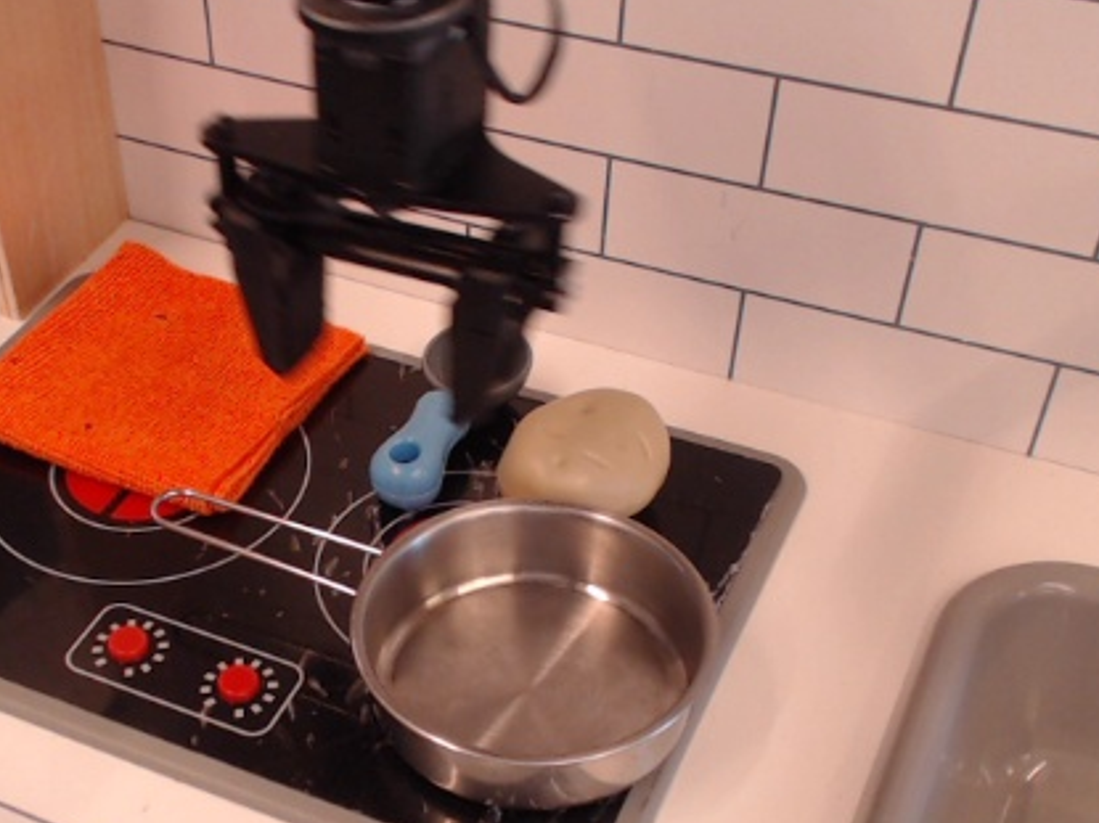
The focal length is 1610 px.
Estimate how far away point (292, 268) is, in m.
0.431
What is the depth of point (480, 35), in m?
0.399
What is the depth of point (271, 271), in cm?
42.1
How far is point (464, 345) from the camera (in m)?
0.410
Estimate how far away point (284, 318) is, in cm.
43.5
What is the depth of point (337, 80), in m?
0.379
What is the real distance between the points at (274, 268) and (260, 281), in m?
0.007
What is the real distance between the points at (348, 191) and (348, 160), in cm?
0.8
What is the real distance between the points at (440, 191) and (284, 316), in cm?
6.3
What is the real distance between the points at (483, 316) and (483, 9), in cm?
7.5
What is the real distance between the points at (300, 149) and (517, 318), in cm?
7.0
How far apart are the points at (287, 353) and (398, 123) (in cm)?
8.4
